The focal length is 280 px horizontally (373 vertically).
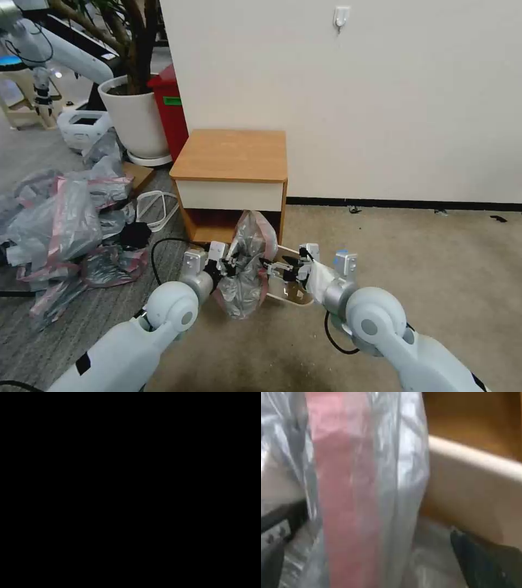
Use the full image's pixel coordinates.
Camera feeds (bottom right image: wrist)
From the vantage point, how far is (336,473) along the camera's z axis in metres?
0.12

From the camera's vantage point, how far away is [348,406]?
0.12m

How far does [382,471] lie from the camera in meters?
0.13

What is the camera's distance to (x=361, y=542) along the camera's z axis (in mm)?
132

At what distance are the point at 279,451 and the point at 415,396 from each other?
0.325 ft

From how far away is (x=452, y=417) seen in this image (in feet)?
1.81

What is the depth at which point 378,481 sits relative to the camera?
13.0 cm

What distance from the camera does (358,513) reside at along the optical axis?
0.422 ft

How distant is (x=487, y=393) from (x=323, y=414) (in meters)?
0.48

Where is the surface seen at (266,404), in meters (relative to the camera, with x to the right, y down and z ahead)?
(-0.082, -0.043, 0.176)

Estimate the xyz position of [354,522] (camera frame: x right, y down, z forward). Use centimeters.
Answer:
(-1.8, 1.1, 12.9)

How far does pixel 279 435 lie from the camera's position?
0.585ft

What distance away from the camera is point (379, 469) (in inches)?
5.11

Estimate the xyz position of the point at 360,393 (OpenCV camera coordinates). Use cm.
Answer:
(-1.4, -3.2, 12.5)

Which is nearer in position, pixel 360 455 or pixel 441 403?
pixel 360 455

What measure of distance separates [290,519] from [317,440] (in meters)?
0.10

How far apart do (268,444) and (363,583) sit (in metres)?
0.10

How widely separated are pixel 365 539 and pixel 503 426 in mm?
429

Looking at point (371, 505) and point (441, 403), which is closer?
point (371, 505)

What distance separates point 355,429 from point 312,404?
20 millimetres
